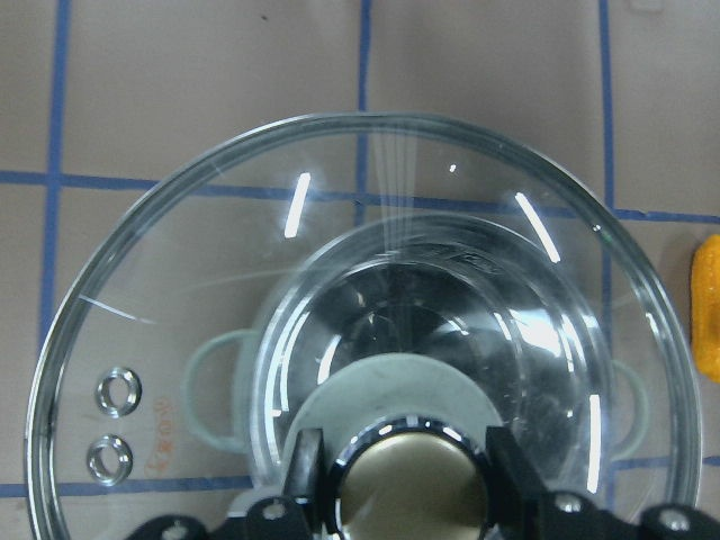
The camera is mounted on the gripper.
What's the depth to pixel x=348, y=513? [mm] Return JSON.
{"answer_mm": 134}
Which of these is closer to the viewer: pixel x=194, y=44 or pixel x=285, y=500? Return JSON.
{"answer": "pixel x=285, y=500"}
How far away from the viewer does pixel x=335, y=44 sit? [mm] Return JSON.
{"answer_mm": 453}
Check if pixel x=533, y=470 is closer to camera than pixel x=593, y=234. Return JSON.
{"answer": true}
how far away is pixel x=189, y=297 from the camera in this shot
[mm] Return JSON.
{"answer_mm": 412}
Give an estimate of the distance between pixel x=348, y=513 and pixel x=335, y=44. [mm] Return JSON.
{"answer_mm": 411}
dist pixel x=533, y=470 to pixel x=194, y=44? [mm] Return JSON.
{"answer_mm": 426}
